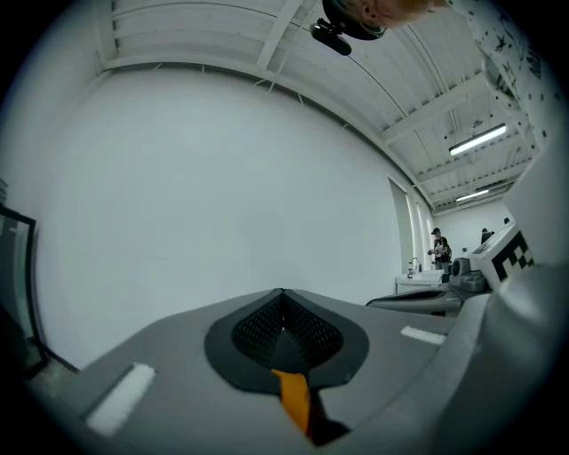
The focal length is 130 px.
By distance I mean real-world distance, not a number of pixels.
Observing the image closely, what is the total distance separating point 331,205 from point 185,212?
951 millimetres

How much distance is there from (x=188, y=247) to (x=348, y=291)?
3.583 feet

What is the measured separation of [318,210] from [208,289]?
82.1 cm

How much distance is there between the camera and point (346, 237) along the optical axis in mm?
1003

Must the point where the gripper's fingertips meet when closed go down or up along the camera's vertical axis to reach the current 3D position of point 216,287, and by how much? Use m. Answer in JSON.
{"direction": "down", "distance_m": 0.238}

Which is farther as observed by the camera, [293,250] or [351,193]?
[351,193]

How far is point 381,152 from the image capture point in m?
1.830

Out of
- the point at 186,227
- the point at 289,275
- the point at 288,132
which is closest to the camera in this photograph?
the point at 186,227

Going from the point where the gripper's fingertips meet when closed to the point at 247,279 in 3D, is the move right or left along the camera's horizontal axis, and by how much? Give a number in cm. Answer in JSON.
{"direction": "left", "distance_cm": 19.5}

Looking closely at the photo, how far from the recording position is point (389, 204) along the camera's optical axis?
153.1cm

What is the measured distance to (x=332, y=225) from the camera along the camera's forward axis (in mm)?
960

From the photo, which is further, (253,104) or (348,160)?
(348,160)

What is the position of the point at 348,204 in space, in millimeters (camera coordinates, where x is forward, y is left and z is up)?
(1100, -560, 187)

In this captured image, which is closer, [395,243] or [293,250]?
[293,250]

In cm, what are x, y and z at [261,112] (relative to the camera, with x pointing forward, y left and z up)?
(90.3, 18.9, 93.9)

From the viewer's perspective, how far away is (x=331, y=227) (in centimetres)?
95.2

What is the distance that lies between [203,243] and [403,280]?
194.7 centimetres

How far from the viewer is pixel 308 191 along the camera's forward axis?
0.924 m

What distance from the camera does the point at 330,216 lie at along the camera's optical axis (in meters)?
0.971

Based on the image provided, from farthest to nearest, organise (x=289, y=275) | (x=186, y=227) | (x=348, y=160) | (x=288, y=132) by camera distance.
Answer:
(x=348, y=160) > (x=288, y=132) > (x=289, y=275) > (x=186, y=227)

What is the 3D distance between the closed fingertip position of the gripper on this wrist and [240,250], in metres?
0.595

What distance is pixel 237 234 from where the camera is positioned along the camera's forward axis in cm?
66.4

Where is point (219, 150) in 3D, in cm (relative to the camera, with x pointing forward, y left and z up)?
(69.8, 39.4, 45.5)

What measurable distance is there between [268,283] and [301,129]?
1.271m

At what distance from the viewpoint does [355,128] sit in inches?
60.15

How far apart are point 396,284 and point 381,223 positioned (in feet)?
2.585

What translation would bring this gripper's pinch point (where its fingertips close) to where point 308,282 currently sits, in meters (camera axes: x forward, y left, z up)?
(0.672, -0.135, -0.291)
